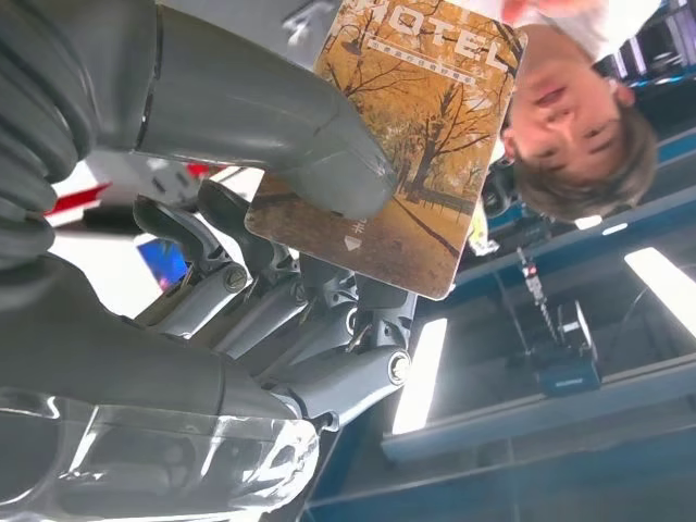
Prompt: Depth reading at the spot at (74,195)? Answer in a sentence.
Response: The spot at (74,195) sits about 4.6 feet away.

Prompt: How far off is the spot at (108,186) from whoever took this picture? Answer in a sentence.
Response: It's 4.4 feet away.

Prompt: how far is it the spot at (74,195) to the spot at (305,34)
Answer in a sentence.
Response: I get 9.3 feet.

Prompt: Can you measure the spot at (108,186) to the spot at (493,187)? Answer in a sentence.
Response: My estimate is 5.2 feet.

Prompt: From the camera, how far is the spot at (305,34)? Answer in a sentence.
Response: It's about 12.2 feet away.

Prompt: The spot at (493,187) nearer to the lens than the spot at (253,27)?
Response: Yep

